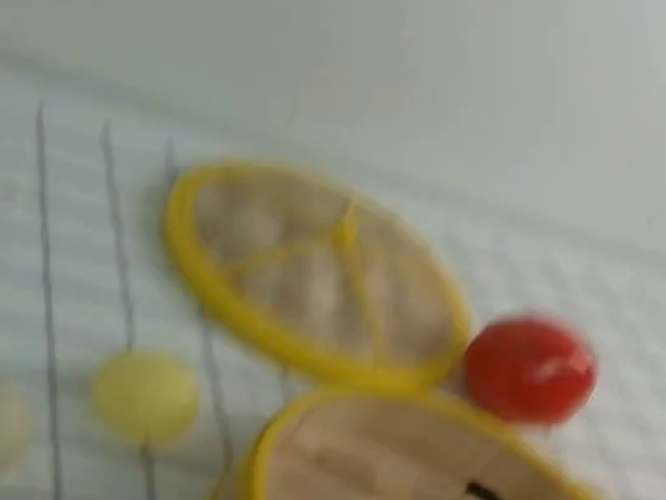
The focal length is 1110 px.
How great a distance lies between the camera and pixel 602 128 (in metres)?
0.936

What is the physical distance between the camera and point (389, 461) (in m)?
0.593

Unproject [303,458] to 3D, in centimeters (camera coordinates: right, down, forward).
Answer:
(-1.4, 10.4, 55.7)

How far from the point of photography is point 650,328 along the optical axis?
3.136 feet

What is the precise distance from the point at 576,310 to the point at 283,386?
13.70 inches

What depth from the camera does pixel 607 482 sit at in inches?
29.46

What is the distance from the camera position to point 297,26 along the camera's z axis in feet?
2.667

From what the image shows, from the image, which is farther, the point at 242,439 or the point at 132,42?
the point at 132,42

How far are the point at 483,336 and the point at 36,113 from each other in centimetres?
32.8

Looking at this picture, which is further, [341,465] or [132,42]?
[132,42]

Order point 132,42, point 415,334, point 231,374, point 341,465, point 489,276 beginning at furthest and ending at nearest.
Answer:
point 489,276
point 132,42
point 415,334
point 231,374
point 341,465

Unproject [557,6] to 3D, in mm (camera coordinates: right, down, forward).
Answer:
(160, -175, 850)

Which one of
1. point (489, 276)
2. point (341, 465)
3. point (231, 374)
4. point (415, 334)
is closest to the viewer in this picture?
point (341, 465)

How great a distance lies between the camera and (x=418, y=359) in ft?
2.295

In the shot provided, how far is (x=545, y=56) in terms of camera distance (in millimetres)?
878

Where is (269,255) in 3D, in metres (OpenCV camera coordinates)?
(-0.039, 0.003, 0.699)

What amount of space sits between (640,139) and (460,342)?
304 millimetres

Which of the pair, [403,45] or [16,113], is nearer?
[16,113]

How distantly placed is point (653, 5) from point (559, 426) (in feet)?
1.055

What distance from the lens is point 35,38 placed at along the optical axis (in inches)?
30.36

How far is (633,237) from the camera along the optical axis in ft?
3.357

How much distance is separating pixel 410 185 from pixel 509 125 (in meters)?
0.088

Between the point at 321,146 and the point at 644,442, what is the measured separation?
32.0 centimetres
